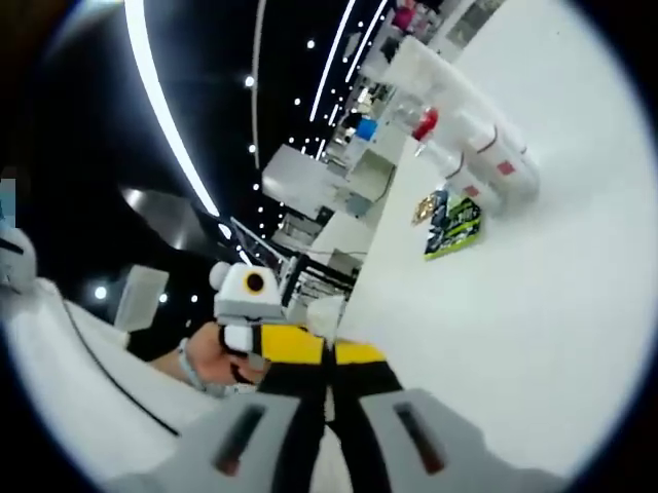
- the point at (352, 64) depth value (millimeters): 3943
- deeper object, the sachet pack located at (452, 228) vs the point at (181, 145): point at (181, 145)
